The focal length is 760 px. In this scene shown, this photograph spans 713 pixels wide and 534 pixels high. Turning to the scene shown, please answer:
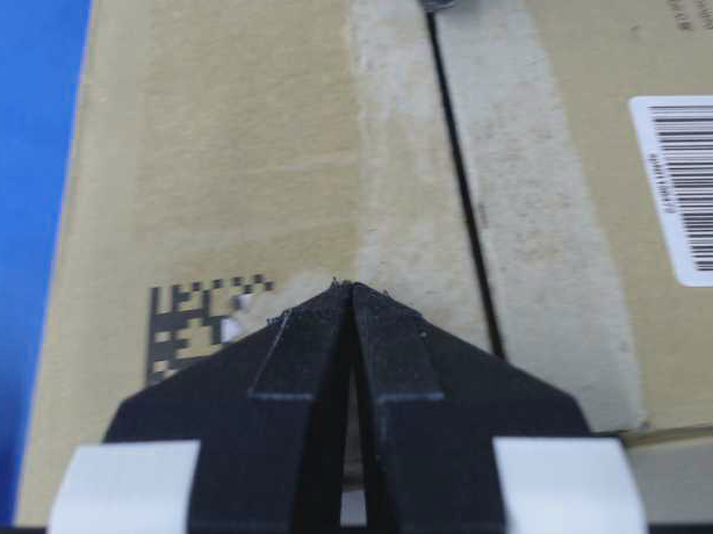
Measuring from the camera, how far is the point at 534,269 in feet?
0.57

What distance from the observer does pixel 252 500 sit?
7.7 centimetres

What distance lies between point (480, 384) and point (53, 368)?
110mm

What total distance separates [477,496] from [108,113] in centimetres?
16.6

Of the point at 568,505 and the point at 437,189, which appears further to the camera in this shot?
the point at 437,189

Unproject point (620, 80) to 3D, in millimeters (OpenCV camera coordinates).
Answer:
(71, -50, 204)

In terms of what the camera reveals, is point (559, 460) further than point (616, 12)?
No

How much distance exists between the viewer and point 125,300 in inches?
6.93

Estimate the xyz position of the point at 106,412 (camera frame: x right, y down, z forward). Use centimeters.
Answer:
(-5.4, 3.1, 16.1)

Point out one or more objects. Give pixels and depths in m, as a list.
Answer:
- square code (202, 327): 0.170 m

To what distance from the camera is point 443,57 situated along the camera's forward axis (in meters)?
0.21

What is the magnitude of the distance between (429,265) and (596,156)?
0.05m

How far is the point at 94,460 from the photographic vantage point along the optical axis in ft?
0.27

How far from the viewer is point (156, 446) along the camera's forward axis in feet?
0.28

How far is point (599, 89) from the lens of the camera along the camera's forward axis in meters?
0.20

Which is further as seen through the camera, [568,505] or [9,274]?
[9,274]

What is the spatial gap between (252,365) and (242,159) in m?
0.10

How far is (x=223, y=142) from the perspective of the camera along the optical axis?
19.9cm
